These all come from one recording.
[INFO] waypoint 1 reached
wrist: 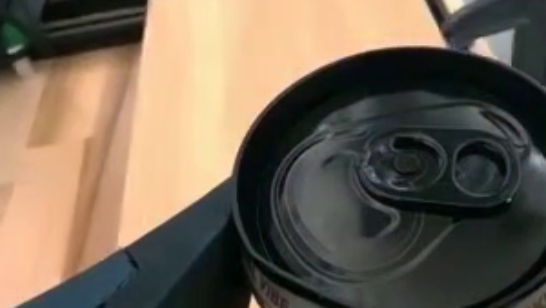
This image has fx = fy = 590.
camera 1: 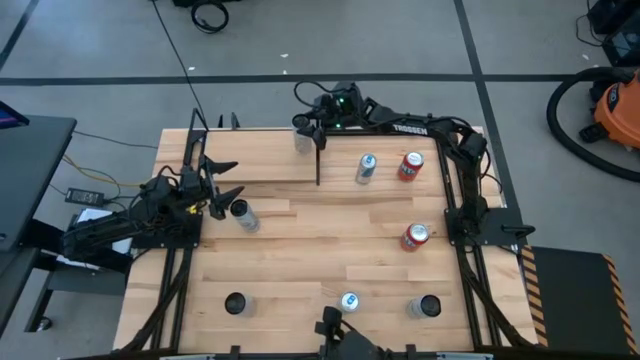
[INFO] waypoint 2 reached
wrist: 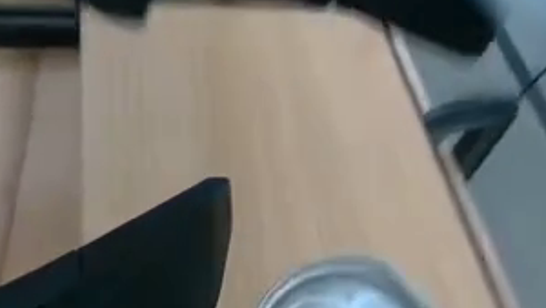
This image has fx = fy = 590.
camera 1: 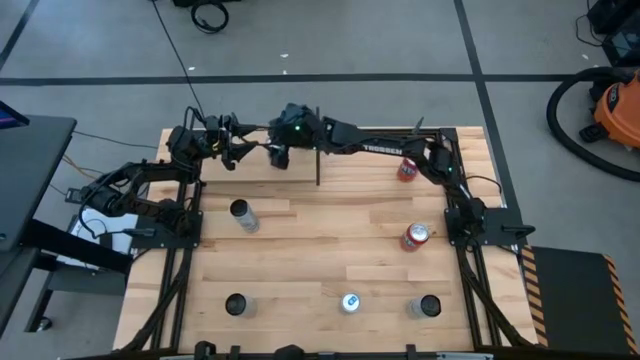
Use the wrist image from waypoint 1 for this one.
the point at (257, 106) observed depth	0.35 m
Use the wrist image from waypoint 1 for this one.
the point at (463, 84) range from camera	0.10 m
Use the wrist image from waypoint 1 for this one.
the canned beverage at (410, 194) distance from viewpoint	0.09 m
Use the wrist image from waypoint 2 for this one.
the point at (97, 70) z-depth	0.34 m
